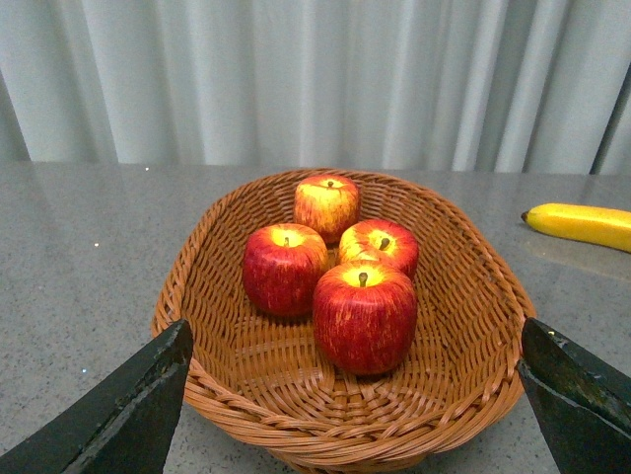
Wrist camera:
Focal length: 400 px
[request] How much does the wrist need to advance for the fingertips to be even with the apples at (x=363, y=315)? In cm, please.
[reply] 10.0cm
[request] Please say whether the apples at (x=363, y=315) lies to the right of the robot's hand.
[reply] yes
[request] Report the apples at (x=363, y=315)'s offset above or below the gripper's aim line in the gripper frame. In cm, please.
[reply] down: 8.1cm
